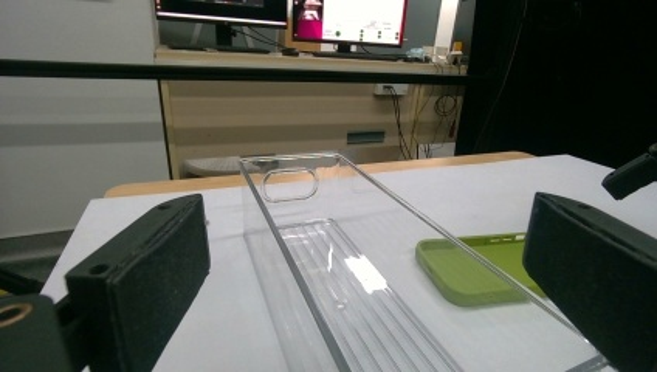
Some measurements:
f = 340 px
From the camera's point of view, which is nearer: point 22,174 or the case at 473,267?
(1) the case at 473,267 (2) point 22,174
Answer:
(1) the case at 473,267
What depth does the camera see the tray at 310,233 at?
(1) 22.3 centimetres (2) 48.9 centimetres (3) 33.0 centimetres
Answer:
(3) 33.0 centimetres
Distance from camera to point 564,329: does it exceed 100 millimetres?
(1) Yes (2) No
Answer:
(1) Yes
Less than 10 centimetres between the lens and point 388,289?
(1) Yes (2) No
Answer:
(2) No
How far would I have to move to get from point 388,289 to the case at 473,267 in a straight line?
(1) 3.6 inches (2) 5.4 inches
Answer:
(1) 3.6 inches
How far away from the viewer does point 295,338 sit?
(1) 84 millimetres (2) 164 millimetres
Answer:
(2) 164 millimetres
